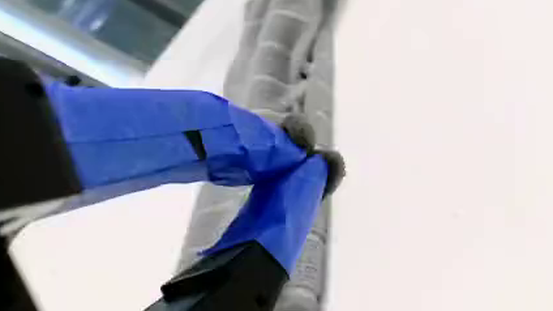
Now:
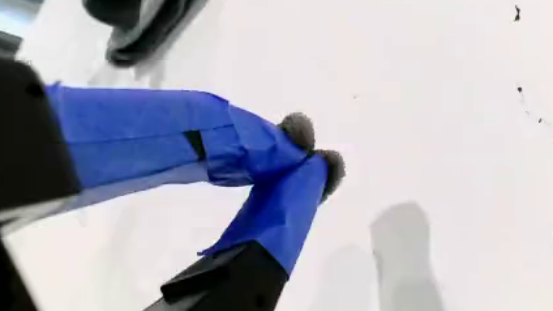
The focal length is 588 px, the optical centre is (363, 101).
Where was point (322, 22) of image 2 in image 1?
[431, 145]
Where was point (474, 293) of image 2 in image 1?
out of view
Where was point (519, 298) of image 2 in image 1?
out of view
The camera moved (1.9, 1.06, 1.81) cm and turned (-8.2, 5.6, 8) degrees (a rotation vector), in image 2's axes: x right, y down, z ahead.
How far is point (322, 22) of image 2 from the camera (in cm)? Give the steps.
Match in image 1: (431, 145)
Lens distortion: small
Corrected for the turn = (431, 145) rotated by (8.2, -5.6, -8) degrees = (373, 55)
Shift in x = 373 − 322 = 51 px
Pixels from centre = 373 − 363 = 10 px
Depth = (focal length × move right − pixels from centre × move ahead) / shift = (588 × 1.9 − 10 × 1.81) / 51 = (1117.2 − 18.1) / 51 = 1099.1 / 51 = 21.6 cm
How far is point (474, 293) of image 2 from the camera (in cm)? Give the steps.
Match in image 1: out of view, so can't triangulate
Depth ≈ 13.4 cm
